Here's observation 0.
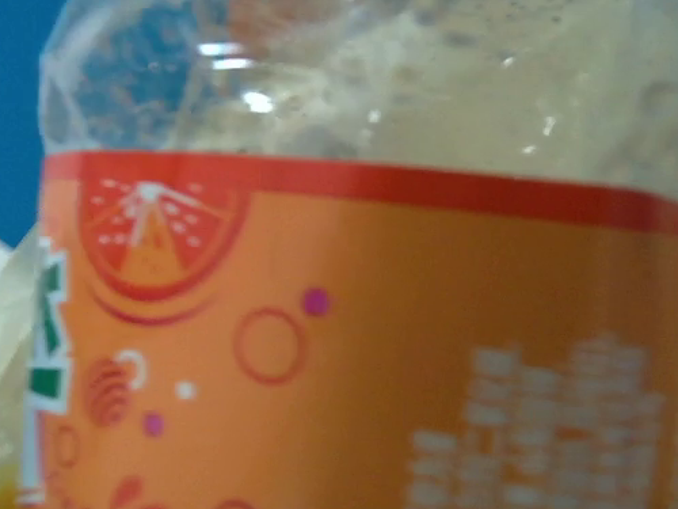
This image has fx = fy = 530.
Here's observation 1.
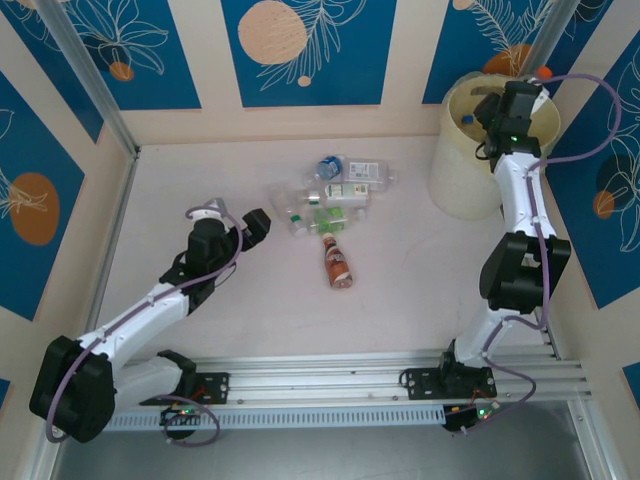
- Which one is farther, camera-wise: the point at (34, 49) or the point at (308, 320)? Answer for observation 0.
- The point at (34, 49) is further.
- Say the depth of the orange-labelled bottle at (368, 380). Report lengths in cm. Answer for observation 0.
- Its depth is about 4.4 cm.
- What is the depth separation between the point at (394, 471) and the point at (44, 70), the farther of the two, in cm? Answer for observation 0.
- Roughly 19.9 cm.
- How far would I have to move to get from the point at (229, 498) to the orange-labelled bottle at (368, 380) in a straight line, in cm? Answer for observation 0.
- ~1.5 cm
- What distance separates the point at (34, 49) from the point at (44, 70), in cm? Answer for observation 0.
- That's roughly 1.0 cm.
